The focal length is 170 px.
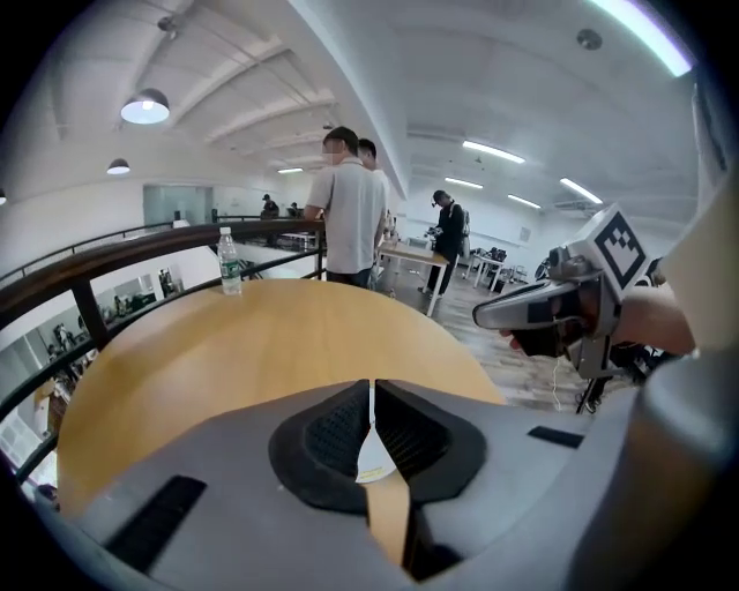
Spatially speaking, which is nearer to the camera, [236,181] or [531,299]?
[531,299]

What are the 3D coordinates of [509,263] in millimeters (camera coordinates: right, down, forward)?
(5148, -1197, 5346)

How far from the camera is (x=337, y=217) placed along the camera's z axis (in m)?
0.894

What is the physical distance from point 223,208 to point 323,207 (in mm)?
5811

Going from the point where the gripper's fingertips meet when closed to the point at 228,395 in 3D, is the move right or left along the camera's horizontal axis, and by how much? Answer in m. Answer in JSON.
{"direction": "left", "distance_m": 0.248}

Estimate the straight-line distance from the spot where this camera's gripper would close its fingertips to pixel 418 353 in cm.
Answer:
33.3

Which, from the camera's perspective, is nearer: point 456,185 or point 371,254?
point 371,254

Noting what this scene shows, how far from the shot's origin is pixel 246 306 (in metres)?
0.477

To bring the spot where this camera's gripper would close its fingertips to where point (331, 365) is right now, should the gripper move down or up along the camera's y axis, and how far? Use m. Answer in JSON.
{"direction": "down", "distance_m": 0.089}

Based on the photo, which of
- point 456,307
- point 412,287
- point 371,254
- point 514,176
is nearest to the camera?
point 371,254

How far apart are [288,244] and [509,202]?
737.7 cm

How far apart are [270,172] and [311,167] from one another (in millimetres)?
1650

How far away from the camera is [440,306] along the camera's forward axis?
9.337 ft

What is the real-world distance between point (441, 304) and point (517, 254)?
5011 mm

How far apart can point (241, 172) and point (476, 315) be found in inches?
282.48

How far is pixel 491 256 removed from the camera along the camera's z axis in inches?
165.23

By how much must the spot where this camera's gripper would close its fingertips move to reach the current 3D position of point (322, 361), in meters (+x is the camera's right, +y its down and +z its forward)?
(-0.106, 0.084, 0.235)

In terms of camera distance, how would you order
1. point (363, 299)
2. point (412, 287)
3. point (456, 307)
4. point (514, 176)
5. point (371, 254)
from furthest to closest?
point (514, 176) → point (412, 287) → point (456, 307) → point (371, 254) → point (363, 299)

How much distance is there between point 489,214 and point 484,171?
1.451 metres

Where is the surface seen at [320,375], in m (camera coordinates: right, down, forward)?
(-0.094, 0.153, 0.312)

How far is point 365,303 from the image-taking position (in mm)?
622

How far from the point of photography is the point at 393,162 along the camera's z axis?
2.738 m

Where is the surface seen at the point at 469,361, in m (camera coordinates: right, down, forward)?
(0.259, 0.171, 0.401)

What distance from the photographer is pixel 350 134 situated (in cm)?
78.9

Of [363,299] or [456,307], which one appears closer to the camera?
[363,299]

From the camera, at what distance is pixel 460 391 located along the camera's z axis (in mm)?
311

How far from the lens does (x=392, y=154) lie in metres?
2.506
